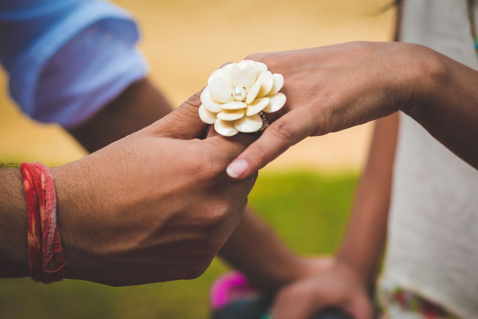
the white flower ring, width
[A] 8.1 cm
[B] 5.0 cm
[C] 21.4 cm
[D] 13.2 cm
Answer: [B] 5.0 cm
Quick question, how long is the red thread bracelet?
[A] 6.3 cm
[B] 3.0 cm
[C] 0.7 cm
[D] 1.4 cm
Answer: [A] 6.3 cm
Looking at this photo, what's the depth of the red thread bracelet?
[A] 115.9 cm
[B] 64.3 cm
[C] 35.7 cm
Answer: [C] 35.7 cm
